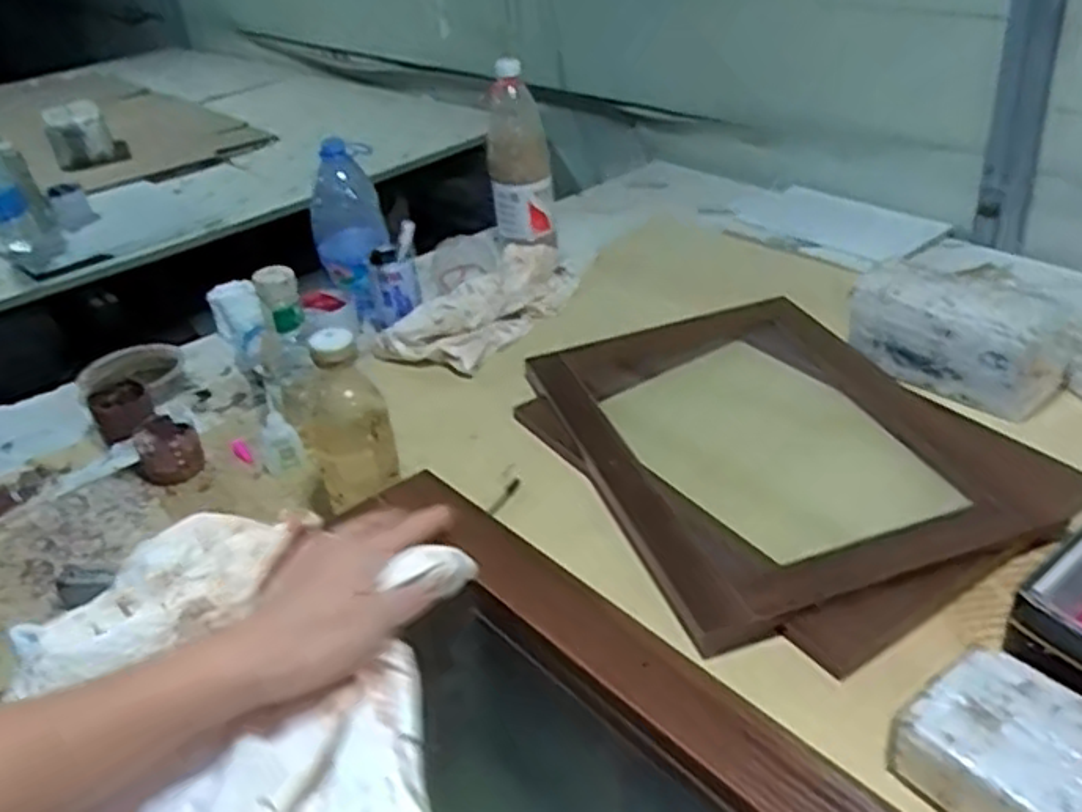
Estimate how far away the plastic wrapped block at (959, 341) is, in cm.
99.0
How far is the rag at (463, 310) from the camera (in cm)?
121.8
